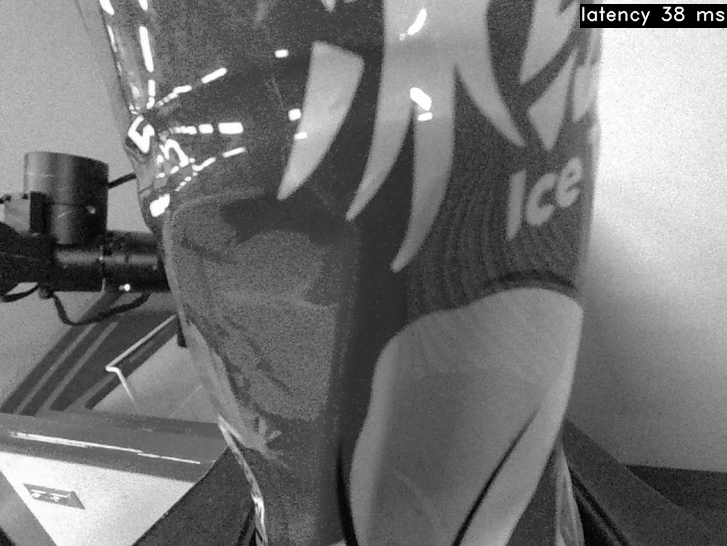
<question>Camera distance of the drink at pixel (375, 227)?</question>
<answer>It's roughly 56 millimeters from the lens.</answer>
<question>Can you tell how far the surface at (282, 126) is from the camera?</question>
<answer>Looks like 54 millimeters.</answer>
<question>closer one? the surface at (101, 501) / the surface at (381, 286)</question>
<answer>It's the surface at (381, 286).</answer>
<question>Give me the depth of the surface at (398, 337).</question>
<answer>59 millimeters.</answer>
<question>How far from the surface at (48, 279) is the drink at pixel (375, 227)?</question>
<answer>I'd say 380 millimeters.</answer>
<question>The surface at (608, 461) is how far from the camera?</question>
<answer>71 millimeters from the camera.</answer>
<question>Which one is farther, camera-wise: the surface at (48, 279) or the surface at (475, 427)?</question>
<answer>That would be the surface at (48, 279).</answer>
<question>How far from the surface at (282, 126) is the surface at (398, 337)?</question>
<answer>Around 30 millimeters, point to point.</answer>
